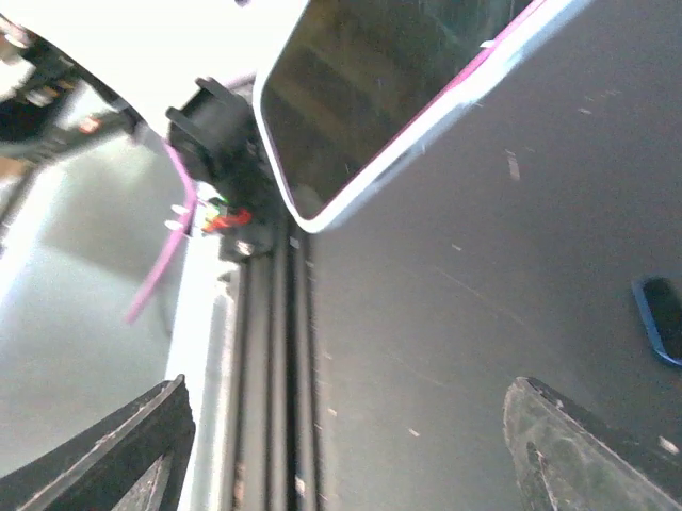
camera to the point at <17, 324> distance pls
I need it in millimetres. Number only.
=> 565
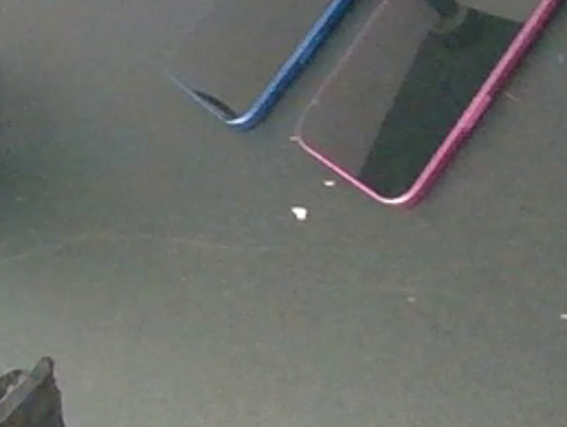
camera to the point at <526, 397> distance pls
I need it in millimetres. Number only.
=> 295
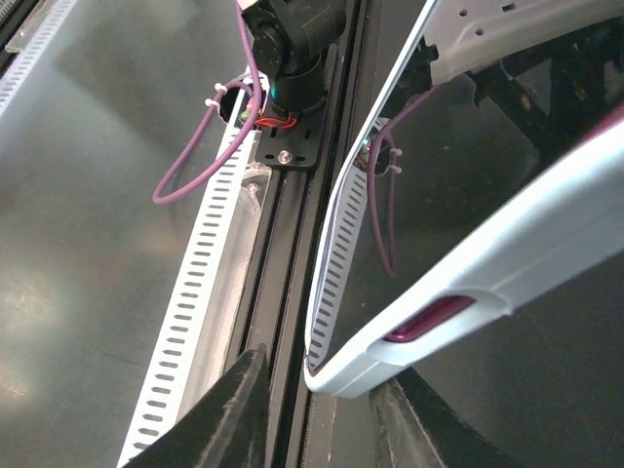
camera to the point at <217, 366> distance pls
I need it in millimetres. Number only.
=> 339
